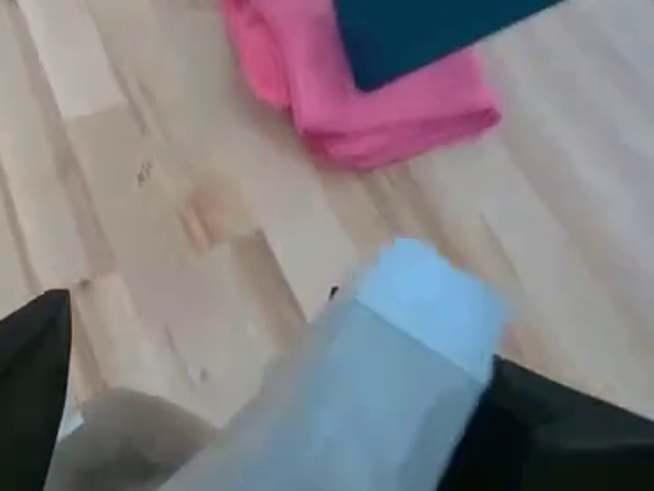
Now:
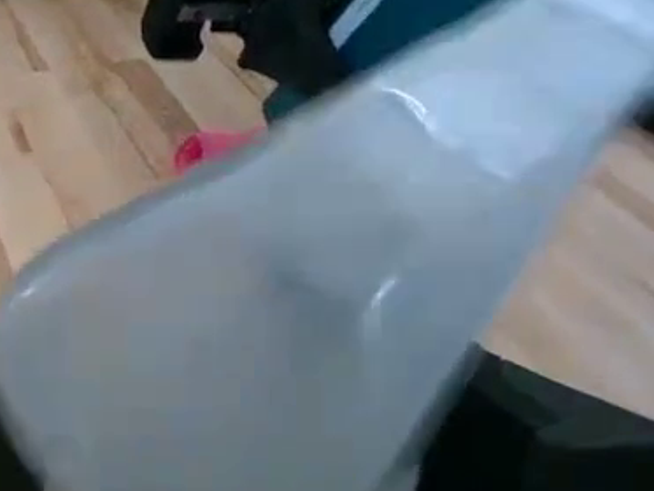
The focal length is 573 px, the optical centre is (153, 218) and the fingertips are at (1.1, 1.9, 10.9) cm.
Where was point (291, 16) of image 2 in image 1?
out of view
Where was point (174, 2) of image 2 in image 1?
out of view
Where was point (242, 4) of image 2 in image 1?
out of view
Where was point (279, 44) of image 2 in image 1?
out of view
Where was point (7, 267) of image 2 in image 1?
[58, 115]
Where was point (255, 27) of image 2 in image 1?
out of view
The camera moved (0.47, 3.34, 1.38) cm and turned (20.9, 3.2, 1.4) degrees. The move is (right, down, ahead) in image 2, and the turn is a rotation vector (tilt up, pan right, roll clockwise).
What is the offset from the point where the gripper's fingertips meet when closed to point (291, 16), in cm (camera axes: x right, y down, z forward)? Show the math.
Same point in image 1: out of view, so can't triangulate
Estimated depth ~ 30.8 cm
Right of the camera = (x - centre x) * depth / focal length = (291 - 153) * 30.8 / 573 = 7.4 cm
Down from the camera = (y - centre y) * depth / focal length = (16 - 218) * 30.8 / 573 = -10.9 cm
Offset = (right, down, depth) - fingertips = (7.4, -10.9, 30.8) - (1.1, 1.9, 10.9) = (6.3, -12.8, 19.9) cm
Between the fingers? no
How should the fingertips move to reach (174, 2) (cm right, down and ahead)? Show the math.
Same point in image 1: out of view, so can't triangulate
Estimated depth ~ 30.5 cm
Right of the camera = (x - centre x) * depth / focal length = (174 - 153) * 30.5 / 573 = 1.1 cm
Down from the camera = (y - centre y) * depth / focal length = (2 - 218) * 30.5 / 573 = -11.5 cm
Offset = (right, down, depth) - fingertips = (1.1, -11.5, 30.5) - (1.1, 1.9, 10.9) = (0.0, -13.4, 19.6) cm
Between the fingers? no
